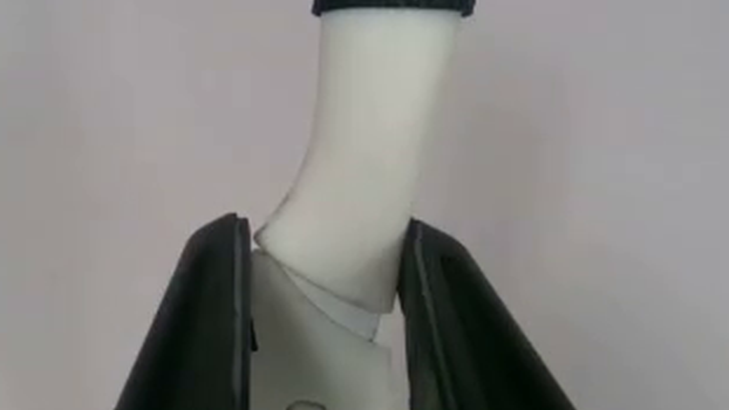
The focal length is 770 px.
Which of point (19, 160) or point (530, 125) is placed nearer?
point (19, 160)

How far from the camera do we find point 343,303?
0.12 metres

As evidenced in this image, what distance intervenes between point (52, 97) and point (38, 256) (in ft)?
0.21

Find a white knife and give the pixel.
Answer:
(369, 115)

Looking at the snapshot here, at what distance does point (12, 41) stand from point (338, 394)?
0.24 m

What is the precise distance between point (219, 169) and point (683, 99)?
0.653 ft

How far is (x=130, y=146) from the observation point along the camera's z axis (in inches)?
11.15

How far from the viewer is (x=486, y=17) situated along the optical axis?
13.43 inches

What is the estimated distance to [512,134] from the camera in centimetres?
32.3

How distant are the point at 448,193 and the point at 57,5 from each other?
17.0 centimetres

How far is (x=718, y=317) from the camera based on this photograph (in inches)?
12.34

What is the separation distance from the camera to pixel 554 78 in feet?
1.11

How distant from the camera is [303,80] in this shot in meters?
0.31

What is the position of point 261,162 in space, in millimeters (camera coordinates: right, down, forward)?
(-40, -16, 293)

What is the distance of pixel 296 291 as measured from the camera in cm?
11.4

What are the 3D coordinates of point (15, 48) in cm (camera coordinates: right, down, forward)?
(-13.5, -6.1, 28.8)
